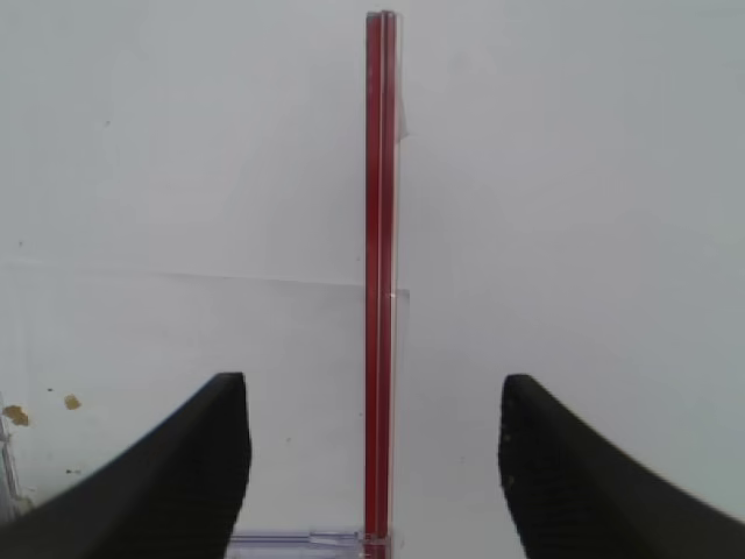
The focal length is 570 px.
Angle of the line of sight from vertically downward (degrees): 18°
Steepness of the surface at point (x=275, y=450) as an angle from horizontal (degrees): 0°
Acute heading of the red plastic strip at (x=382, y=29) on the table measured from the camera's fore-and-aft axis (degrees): 0°
